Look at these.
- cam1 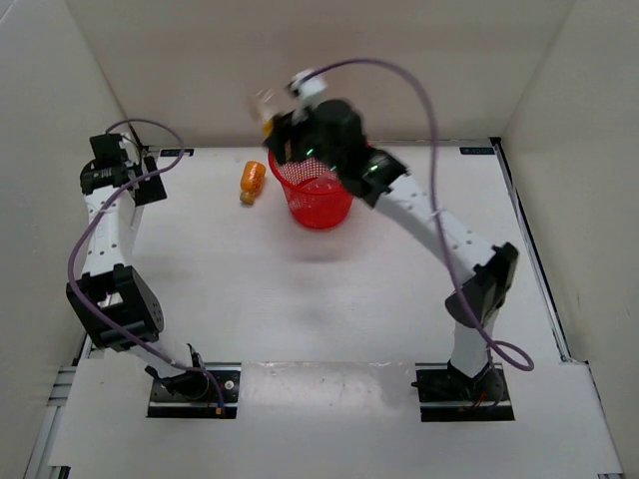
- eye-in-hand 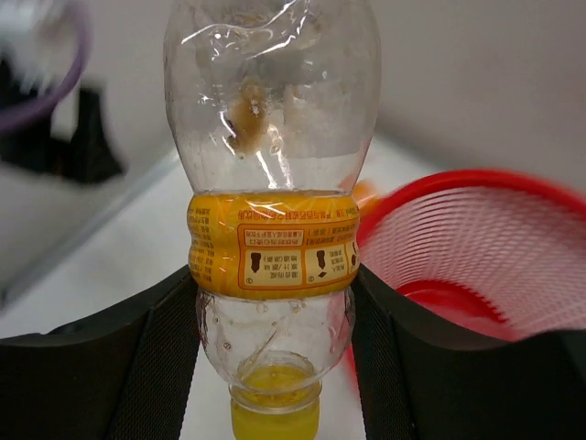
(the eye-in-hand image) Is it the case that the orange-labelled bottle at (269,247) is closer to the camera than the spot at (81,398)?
No.
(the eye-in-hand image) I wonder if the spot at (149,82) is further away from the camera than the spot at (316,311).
Yes.
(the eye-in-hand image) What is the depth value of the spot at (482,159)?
0.513 m.
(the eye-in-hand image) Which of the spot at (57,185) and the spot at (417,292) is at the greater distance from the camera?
The spot at (57,185).
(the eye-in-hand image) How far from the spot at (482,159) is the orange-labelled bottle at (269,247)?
0.510 m.
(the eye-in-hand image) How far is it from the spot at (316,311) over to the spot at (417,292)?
0.411 m.
